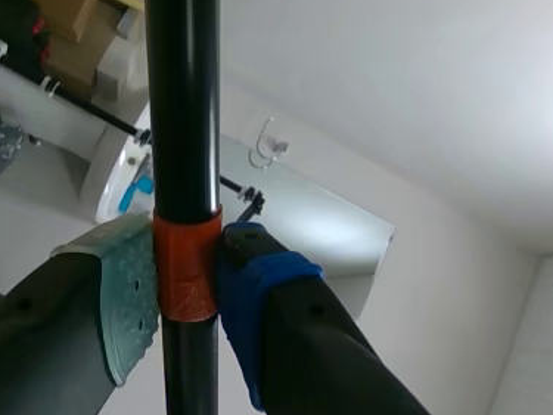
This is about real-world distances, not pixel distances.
Distance from the spot at column 540, row 402 to the spot at column 485, row 73?
1.34 metres
Distance from the spot at column 142, row 390 to the spot at column 364, row 121?
1.35 metres
Distance from the spot at column 503, row 303 to the spot at column 471, row 386?
0.40 metres
Let me know the depth of the spot at column 142, row 390.
2.18 metres
The spot at column 485, row 73 is it farther from camera than the spot at column 126, row 62?
no
Give me the range from the camera to the spot at column 540, row 402.
2.27 metres
What's the depth of the spot at column 364, row 121 in this frame?
2.27 metres
Can you tell if the spot at column 503, row 303 is more than 5 metres away from the camera?
no
